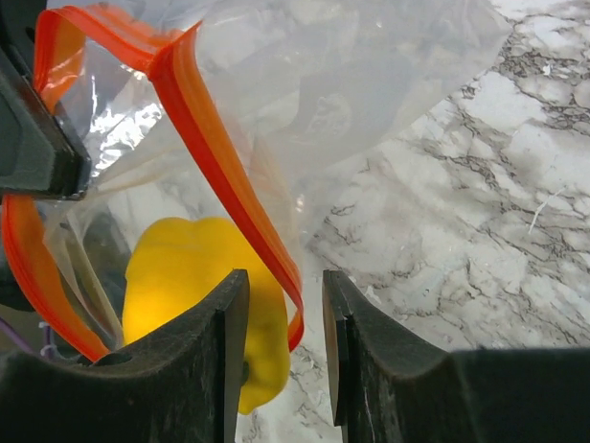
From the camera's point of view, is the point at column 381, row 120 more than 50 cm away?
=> No
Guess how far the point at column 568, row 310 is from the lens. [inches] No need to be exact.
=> 10 in
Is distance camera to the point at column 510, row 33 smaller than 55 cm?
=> Yes
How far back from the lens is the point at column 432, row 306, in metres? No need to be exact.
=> 0.31 m
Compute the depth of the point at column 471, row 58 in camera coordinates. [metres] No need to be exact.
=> 0.35 m
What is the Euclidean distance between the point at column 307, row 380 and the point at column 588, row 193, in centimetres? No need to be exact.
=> 25 cm
